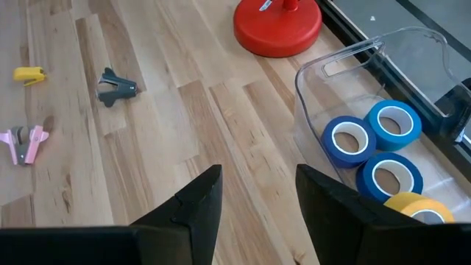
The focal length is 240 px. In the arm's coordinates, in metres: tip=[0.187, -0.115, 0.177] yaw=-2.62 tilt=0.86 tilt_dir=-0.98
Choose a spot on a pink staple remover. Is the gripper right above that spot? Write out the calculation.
Pink staple remover: at (23, 148)
Where the gripper would land: (261, 227)
Error right in the picture ≈ -0.321 m
Error up in the picture ≈ 0.099 m
Picture right, in the arm's axes = (cos(yaw), sin(yaw)) = (cos(-2.62), sin(-2.62)) = (-0.867, -0.498)
Picture up, in the arm's axes = (-sin(yaw), cos(yaw)) = (0.498, -0.867)
Move = error right × picture right + error up × picture up = -0.321 × (-0.867, -0.498) + 0.099 × (0.498, -0.867) = (0.328, 0.074) m
New position = tip + move = (0.187, -0.115) + (0.328, 0.074) = (0.515, -0.041) m
Length of the move = √(0.328² + 0.074²) = 0.336 m
Lined up (within 0.02 m)? 0.336 ≥ 0.02, so no
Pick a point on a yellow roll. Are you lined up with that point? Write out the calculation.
Yellow roll: at (411, 203)
Where the gripper would land: (261, 227)
Error right in the picture ≈ 0.142 m
Error up in the picture ≈ 0.013 m
Picture right, in the arm's axes = (cos(yaw), sin(yaw)) = (cos(-2.62), sin(-2.62)) = (-0.867, -0.498)
Picture up, in the arm's axes = (-sin(yaw), cos(yaw)) = (0.498, -0.867)
Move = error right × picture right + error up × picture up = 0.142 × (-0.867, -0.498) + 0.013 × (0.498, -0.867) = (-0.117, -0.082) m
New position = tip + move = (0.187, -0.115) + (-0.117, -0.082) = (0.070, -0.197) m
Length of the move = √((-0.117)² + (-0.082)²) = 0.143 m
Lined up (within 0.02 m)? 0.143 ≥ 0.02, so no
